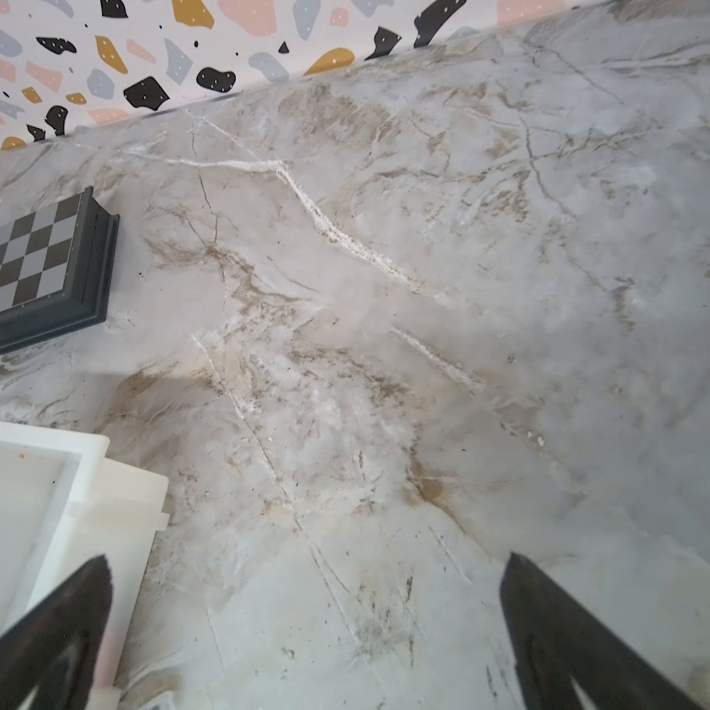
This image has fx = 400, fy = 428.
Should the TCP slide left or right to align with the chessboard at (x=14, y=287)? Reply in plain English.
Relative to the end effector, the chessboard falls on the left.
Does aligning the hand with the white bin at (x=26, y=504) involve moving right?
no
Forward gap along the gripper's pointing direction between gripper tips and the chessboard? Give it in centimeters. Reply in plain English.
Only counting the approach direction, the chessboard is forward of the fingertip plane by 28.4 cm.
Would a 25 cm advance of the TCP along its approach vector fall short of the white bin?
no
